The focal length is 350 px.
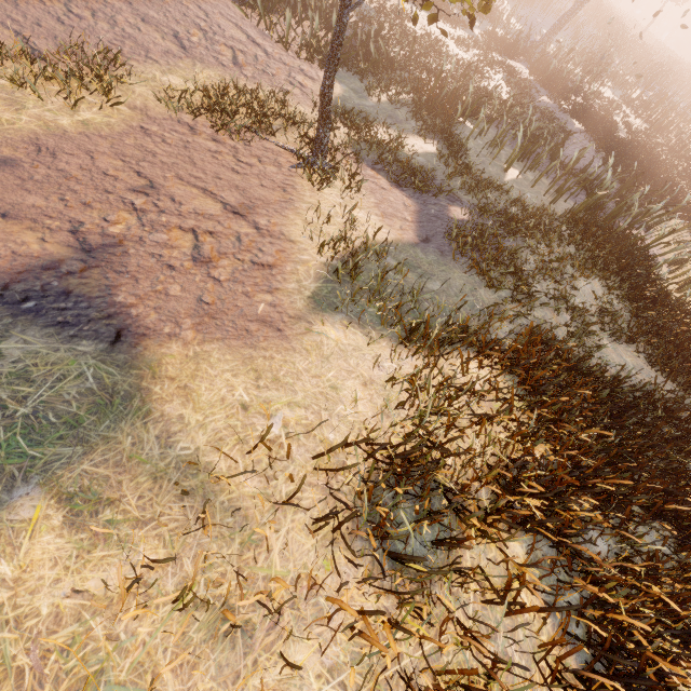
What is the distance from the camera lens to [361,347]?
4.14 m

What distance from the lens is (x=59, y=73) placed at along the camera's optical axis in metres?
5.80

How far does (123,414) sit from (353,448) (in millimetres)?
1982

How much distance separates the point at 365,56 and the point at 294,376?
12622mm

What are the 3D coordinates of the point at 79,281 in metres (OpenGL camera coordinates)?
(-2.74, 0.66, -3.56)

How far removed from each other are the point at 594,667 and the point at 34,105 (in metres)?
9.94

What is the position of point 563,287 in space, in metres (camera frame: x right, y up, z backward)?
(4.70, 1.25, -7.46)

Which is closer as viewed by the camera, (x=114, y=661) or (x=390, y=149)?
(x=114, y=661)

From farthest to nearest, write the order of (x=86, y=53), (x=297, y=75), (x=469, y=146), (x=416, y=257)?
(x=469, y=146)
(x=297, y=75)
(x=86, y=53)
(x=416, y=257)

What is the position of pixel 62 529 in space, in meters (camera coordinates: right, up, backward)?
(-1.84, -1.20, -2.24)

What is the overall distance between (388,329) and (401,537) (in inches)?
100

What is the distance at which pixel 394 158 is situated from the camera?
8453 mm

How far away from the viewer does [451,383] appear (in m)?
4.16

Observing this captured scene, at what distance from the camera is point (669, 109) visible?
79.6ft

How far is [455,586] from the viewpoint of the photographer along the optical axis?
2.73m

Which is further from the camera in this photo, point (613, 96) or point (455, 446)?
point (613, 96)

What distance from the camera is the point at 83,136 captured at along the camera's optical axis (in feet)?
17.5

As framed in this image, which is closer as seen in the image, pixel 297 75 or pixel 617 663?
pixel 617 663

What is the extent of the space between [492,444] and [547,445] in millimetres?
1101

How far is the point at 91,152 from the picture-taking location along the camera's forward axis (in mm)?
5125

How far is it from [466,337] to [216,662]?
3910 millimetres

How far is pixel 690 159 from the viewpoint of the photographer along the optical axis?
20.9 metres

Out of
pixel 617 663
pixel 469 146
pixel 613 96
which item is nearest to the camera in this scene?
pixel 617 663
